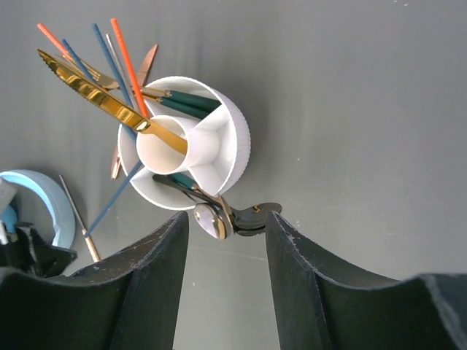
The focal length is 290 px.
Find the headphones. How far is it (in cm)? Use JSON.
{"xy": [49, 191], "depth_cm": 46.8}
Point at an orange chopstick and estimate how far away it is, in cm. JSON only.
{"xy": [136, 89], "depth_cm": 31.2}
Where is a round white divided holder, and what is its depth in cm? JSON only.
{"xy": [217, 138], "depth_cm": 36.4}
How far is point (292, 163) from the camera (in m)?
0.378
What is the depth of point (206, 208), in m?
0.289
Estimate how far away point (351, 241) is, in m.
0.367
